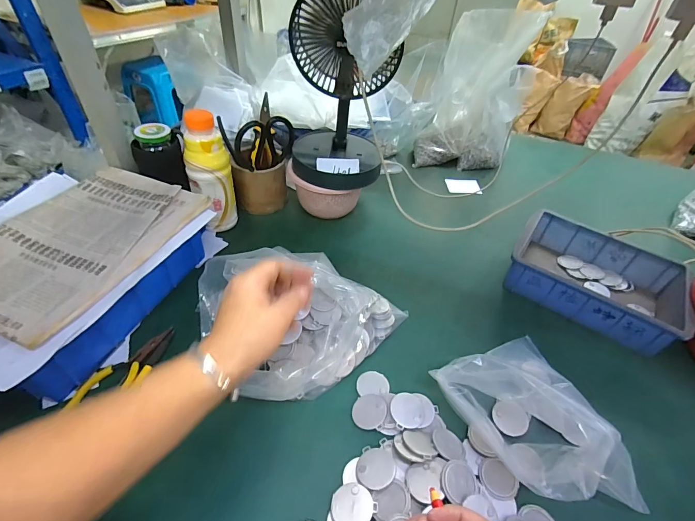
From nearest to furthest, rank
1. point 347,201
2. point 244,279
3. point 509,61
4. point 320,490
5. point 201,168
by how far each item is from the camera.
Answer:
1. point 244,279
2. point 320,490
3. point 201,168
4. point 347,201
5. point 509,61

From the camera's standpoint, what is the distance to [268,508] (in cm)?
35.2

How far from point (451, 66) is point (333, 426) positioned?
2.476 feet

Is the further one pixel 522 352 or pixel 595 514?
pixel 522 352

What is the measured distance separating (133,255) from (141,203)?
109 millimetres

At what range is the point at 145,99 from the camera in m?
2.40

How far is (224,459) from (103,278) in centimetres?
25.1

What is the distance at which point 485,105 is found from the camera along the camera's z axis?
810 millimetres

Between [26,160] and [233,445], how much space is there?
6.461ft

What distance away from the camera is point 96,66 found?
0.49 m

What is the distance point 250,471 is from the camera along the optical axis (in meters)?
0.38

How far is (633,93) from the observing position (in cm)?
209.4

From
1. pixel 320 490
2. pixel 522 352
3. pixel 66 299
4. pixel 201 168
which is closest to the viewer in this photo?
pixel 320 490

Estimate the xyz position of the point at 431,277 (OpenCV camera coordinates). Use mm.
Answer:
(143, 29, 606)

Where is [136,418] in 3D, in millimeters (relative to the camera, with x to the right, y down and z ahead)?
(-145, 109, 247)

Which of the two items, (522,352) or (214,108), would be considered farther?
(214,108)

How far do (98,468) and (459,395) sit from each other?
0.35 metres

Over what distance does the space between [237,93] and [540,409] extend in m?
0.70

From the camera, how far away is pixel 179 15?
6.629 feet

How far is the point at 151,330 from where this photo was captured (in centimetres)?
48.5

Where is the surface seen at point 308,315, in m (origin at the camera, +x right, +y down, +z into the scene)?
(-0.049, 0.070, 0.453)

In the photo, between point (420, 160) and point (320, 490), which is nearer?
point (320, 490)

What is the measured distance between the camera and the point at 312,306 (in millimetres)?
461
